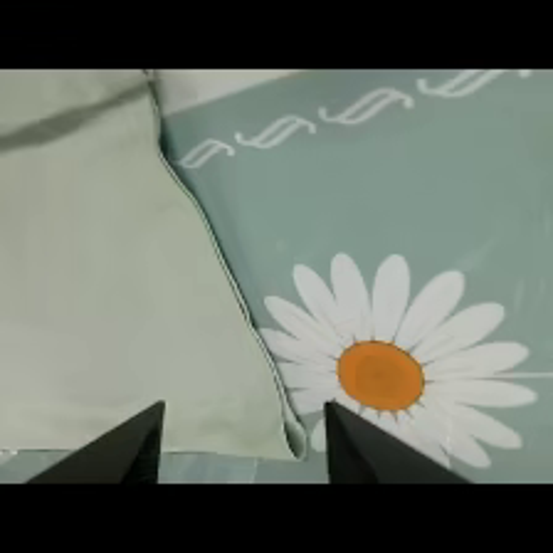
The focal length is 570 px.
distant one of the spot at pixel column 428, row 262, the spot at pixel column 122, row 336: The spot at pixel column 122, row 336.
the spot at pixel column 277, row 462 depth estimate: 315 millimeters.
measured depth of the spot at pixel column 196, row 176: 241 millimeters.
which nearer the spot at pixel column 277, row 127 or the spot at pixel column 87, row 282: The spot at pixel column 277, row 127.
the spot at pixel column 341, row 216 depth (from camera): 221 millimeters.
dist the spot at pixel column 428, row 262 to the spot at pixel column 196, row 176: 102 millimeters.
